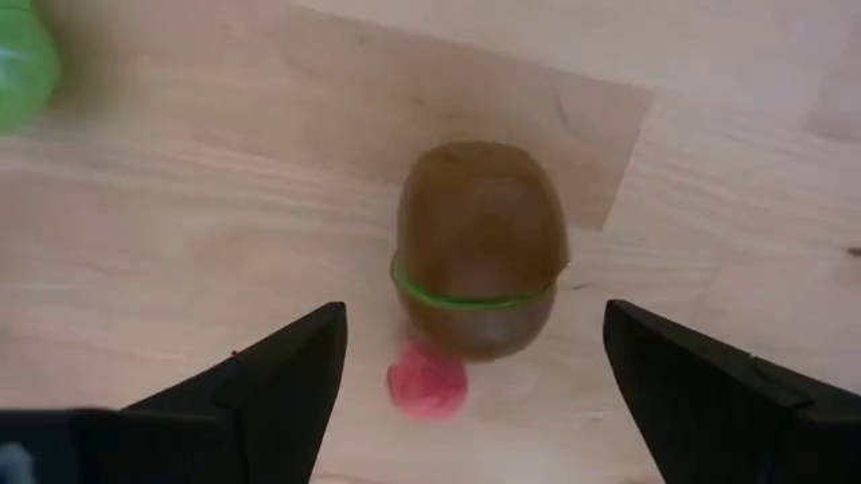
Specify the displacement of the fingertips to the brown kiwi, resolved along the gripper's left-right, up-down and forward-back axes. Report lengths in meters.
0.000 m to the right, 0.016 m up, 0.007 m forward
